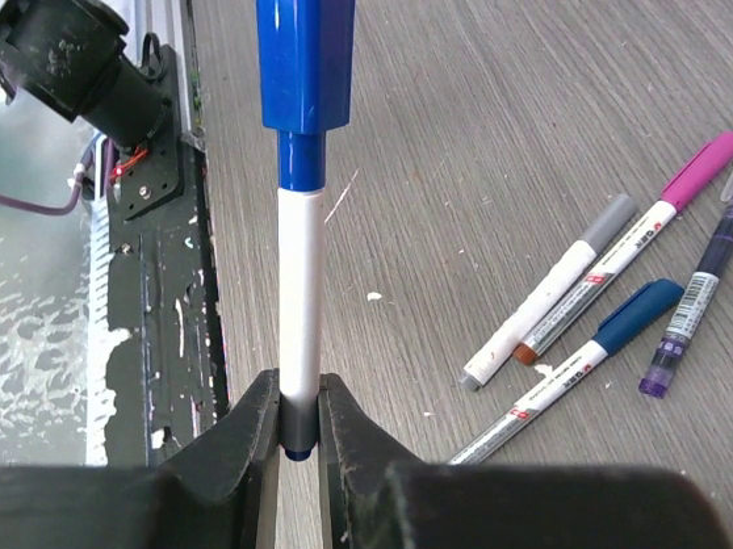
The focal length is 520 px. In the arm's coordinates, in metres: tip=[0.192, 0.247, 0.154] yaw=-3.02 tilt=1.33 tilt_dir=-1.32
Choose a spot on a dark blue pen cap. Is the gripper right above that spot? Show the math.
Dark blue pen cap: pixel (657, 296)
Spot straight below the gripper: (432, 456)
Error right in the image ≈ 0.112 m
Error up in the image ≈ 0.059 m
Image right, in the arm's axes = (cos(yaw), sin(yaw)) = (cos(-3.02), sin(-3.02)) = (-0.993, -0.121)
Image up, in the arm's axes = (-sin(yaw), cos(yaw)) = (0.121, -0.993)
Move = error right · image right + error up · image up = 0.112 · (-0.993, -0.121) + 0.059 · (0.121, -0.993) = (-0.104, -0.072) m
New position = tip + move = (0.192, 0.247) + (-0.104, -0.072) = (0.088, 0.175) m
Distance to move = √((-0.104)² + (-0.072)²) = 0.126 m
Lined up (within 0.02 m)? 0.126 ≥ 0.02, so no
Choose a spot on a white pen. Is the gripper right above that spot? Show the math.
White pen: pixel (495, 351)
Spot straight below the gripper: (432, 456)
Error right in the image ≈ 0.040 m
Error up in the image ≈ 0.046 m
Image right, in the arm's axes = (cos(yaw), sin(yaw)) = (cos(-3.02), sin(-3.02)) = (-0.993, -0.121)
Image up, in the arm's axes = (-sin(yaw), cos(yaw)) = (0.121, -0.993)
Move = error right · image right + error up · image up = 0.040 · (-0.993, -0.121) + 0.046 · (0.121, -0.993) = (-0.034, -0.051) m
New position = tip + move = (0.192, 0.247) + (-0.034, -0.051) = (0.158, 0.196) m
Distance to move = √((-0.034)² + (-0.051)²) = 0.061 m
Lined up (within 0.02 m)? 0.061 ≥ 0.02, so no
